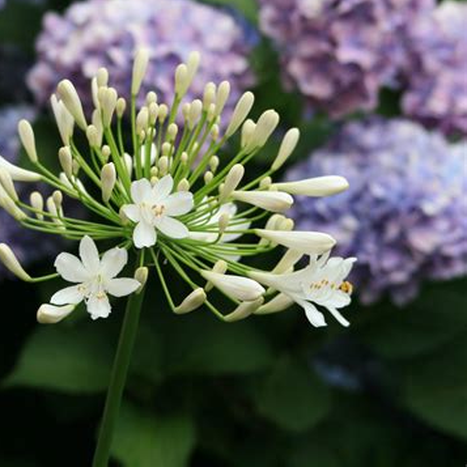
Taking depth into account, what's the distance between the violet flower cluster located at column 135, row 32 and the tiny flower floret located at column 93, row 277?
=> approx 0.48 m
Where along the depth axis is the tiny flower floret located at column 93, row 277, counting from the camera?
=> Maybe 0.84 m.
What depth would a depth sensor at the camera report for the violet flower cluster located at column 135, row 32?
=> 1.29 m.
how far is it the spot at pixel column 406, row 187 to the spot at pixel column 465, row 259
=> Roughly 0.07 m.
What depth would a depth sensor at the camera report for the spot at pixel column 458, row 293?
=> Close to 1.38 m.
Give me the range from the camera to the spot at pixel column 356, row 75.
=> Looks like 1.31 m.
Depth of the spot at pixel column 406, row 187 from the viewer?
=> It's roughly 1.28 m from the lens.
